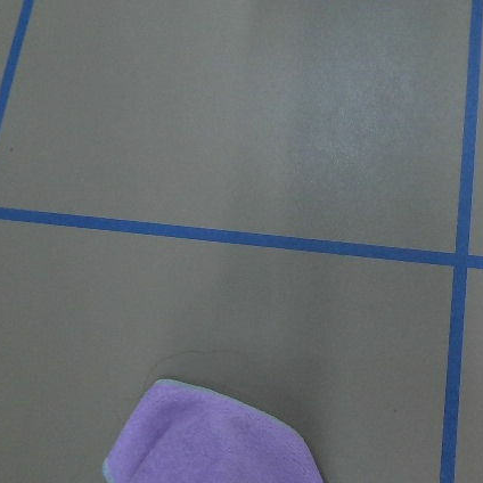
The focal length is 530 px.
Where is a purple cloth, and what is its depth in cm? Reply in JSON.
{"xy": [205, 472], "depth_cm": 33.9}
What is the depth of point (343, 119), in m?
0.431
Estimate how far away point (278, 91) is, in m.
0.440
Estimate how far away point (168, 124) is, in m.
0.441
